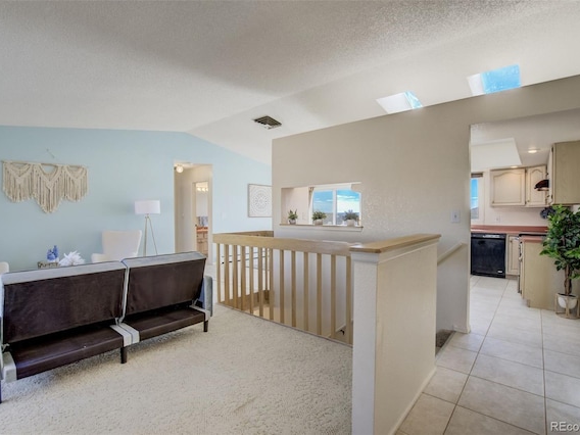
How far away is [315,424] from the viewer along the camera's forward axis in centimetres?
171

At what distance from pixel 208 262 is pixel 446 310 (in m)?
5.31

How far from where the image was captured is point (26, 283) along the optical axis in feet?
6.43

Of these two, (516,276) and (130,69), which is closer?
(130,69)

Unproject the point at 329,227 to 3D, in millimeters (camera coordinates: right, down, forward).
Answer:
(579, 141, 4340)

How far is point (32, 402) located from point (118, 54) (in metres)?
2.76

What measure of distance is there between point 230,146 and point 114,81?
3.66 m

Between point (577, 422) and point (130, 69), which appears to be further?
point (130, 69)

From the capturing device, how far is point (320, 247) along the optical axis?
2.99 metres

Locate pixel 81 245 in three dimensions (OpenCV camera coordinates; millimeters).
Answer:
(-3463, 464, 4912)

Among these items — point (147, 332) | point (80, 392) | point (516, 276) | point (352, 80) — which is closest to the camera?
point (80, 392)

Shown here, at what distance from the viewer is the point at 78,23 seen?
7.20 feet

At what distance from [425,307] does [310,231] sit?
2579mm

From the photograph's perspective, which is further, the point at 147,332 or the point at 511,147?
the point at 511,147

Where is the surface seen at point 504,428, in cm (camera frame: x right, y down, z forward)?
(123, 120, 169)

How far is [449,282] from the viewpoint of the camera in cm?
317

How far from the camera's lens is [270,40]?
258cm

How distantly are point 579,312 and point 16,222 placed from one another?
758 cm

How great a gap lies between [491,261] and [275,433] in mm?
5430

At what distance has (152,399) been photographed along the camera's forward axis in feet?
6.31

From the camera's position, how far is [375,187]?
12.3ft

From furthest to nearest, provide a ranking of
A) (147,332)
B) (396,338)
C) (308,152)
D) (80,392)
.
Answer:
(308,152), (147,332), (80,392), (396,338)

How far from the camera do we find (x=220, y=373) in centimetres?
224
